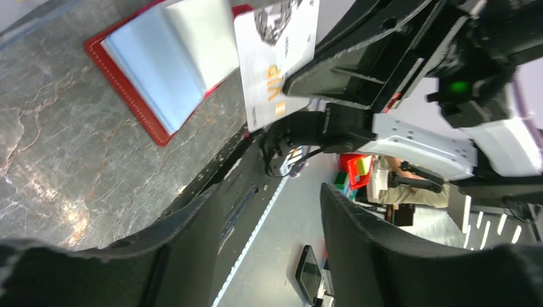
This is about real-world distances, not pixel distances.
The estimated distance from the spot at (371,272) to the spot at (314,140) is 40.5 cm.
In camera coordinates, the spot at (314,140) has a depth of 47.2 cm.
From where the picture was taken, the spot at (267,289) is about 47.9 cm away.
